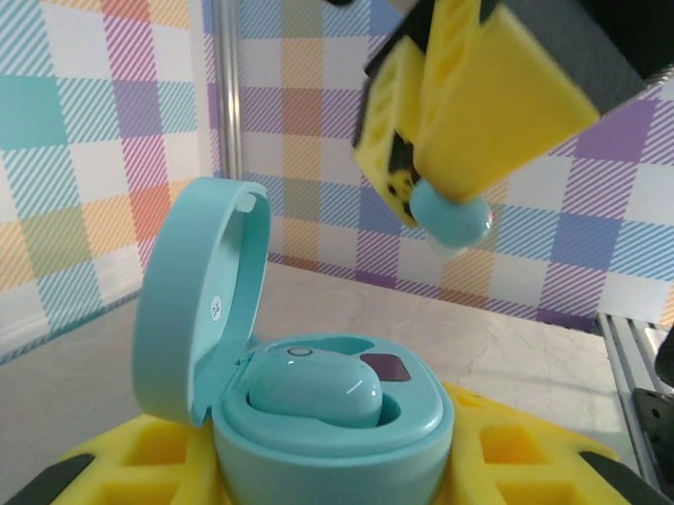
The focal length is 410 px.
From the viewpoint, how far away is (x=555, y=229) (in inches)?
26.95

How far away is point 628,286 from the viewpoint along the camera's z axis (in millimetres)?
664

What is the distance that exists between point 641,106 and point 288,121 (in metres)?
0.587

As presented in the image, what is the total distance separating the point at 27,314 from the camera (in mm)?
569

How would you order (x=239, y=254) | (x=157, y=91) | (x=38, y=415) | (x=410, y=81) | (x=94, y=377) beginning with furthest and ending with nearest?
(x=157, y=91), (x=94, y=377), (x=38, y=415), (x=410, y=81), (x=239, y=254)

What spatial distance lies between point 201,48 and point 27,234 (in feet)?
1.516

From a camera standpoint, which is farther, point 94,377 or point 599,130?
point 599,130

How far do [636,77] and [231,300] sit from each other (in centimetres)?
11.1

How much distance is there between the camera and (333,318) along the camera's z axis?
25.78 inches

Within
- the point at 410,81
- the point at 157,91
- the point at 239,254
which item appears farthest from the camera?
the point at 157,91

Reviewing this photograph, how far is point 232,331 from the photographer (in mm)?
88

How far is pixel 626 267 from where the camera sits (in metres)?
0.658

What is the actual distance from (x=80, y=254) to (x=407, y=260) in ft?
1.852

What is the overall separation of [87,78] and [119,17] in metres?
0.113

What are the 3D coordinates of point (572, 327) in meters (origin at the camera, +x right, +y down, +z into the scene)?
(0.424, 0.130, 0.720)

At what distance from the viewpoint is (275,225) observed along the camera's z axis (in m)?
0.923

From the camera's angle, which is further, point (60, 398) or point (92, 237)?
point (92, 237)

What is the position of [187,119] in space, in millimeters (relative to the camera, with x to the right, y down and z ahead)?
(-272, -256, 784)

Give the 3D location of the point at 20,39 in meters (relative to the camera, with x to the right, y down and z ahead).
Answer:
(-0.386, -0.267, 0.509)

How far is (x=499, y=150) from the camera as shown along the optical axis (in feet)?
0.297

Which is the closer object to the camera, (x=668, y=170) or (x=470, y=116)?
(x=470, y=116)

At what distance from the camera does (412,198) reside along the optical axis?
4.03 inches

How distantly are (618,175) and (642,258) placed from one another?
13.9 centimetres
